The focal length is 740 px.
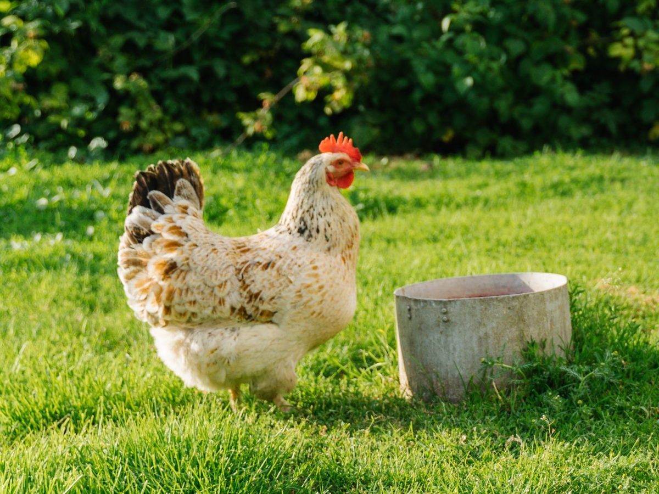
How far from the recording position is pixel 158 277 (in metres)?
3.49

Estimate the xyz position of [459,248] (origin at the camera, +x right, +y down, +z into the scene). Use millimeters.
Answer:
(946, 10, 5336)

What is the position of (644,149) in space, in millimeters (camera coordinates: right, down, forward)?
(4021, -1249, 9375)

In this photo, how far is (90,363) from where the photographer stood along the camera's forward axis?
3877 millimetres

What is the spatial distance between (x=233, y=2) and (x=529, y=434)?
25.6ft

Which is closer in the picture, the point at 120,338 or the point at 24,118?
the point at 120,338

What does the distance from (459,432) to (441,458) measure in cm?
21

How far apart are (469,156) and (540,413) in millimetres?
6127

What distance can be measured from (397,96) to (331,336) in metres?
6.68

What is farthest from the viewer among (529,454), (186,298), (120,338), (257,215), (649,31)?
(649,31)

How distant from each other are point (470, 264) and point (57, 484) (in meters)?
3.04

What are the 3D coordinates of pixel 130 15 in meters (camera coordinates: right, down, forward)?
(-2.45, -2.86, 9.07)

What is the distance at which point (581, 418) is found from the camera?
3072 mm

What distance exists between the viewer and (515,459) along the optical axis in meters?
2.82

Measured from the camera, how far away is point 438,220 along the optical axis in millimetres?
6133

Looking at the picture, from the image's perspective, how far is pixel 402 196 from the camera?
22.4 feet

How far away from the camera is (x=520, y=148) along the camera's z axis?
29.6ft

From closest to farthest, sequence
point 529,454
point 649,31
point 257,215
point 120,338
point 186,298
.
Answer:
point 529,454 < point 186,298 < point 120,338 < point 257,215 < point 649,31

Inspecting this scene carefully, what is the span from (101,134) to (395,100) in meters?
3.76

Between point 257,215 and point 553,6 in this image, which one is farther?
point 553,6

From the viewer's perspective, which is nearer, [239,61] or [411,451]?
[411,451]

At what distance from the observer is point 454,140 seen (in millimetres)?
9680

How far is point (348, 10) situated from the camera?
32.8 ft
